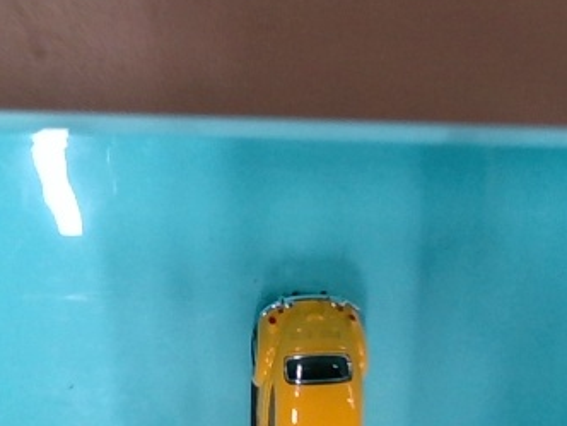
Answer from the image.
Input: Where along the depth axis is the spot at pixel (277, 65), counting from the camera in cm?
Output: 26.1
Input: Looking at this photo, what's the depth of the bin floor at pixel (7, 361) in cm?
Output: 26.5
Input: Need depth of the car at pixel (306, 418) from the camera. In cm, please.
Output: 24.4
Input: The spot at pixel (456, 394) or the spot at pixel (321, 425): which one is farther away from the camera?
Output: spot at pixel (456, 394)
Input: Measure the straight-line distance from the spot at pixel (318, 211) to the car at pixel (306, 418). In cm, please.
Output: 8.2
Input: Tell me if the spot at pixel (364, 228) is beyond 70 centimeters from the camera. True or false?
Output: False
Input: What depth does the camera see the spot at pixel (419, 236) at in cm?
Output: 28.1
